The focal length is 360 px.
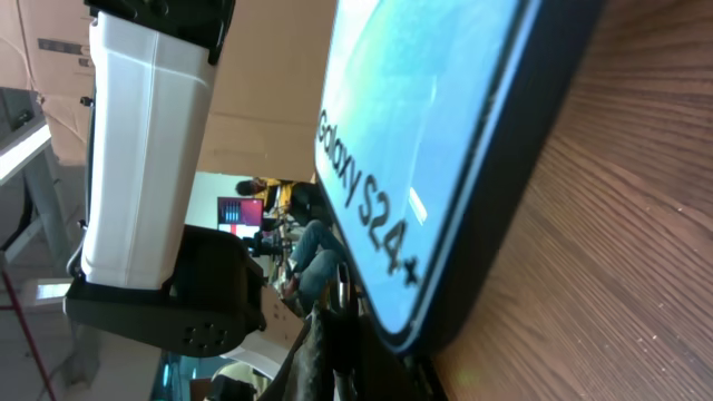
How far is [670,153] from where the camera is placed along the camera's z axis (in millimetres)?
237

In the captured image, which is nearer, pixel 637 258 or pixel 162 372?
pixel 637 258

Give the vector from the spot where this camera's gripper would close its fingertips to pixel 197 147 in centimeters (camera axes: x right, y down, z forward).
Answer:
(-11.8, -7.4, 18.0)

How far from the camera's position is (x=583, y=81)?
30.4 centimetres

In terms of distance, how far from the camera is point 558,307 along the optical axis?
1.024ft

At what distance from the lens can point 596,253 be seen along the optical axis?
0.924ft

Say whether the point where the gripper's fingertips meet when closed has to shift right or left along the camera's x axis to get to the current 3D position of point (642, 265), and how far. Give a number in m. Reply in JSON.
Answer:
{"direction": "right", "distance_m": 0.201}

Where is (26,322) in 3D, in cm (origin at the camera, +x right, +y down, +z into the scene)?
(-323.7, 122.5, 354.9)

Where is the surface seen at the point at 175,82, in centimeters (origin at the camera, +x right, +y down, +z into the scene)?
(-11.5, -7.5, 23.2)

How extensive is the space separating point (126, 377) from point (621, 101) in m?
5.061

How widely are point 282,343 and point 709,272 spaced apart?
0.388m

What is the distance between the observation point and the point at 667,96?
24.1cm

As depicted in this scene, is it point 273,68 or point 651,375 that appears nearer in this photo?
point 651,375

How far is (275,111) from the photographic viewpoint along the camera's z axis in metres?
0.819

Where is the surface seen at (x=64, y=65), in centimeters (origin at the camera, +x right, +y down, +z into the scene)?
(-60.8, -28.1, 75.2)

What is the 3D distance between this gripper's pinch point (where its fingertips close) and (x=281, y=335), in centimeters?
36.8

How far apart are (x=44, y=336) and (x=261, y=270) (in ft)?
15.246

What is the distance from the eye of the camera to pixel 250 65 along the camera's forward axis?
762 mm

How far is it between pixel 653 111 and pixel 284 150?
0.725 metres

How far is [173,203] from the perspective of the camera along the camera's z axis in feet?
0.940

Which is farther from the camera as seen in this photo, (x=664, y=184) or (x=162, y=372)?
(x=162, y=372)

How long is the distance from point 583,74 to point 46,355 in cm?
507.5

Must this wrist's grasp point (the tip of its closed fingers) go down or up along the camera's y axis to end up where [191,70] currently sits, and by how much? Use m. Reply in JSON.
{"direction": "up", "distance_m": 0.117}

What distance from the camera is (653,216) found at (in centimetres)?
24.5

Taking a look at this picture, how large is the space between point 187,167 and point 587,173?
32.0 centimetres

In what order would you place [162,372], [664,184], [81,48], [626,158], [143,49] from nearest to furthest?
1. [143,49]
2. [664,184]
3. [626,158]
4. [81,48]
5. [162,372]

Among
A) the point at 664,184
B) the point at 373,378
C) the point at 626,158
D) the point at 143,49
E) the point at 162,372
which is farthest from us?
the point at 162,372
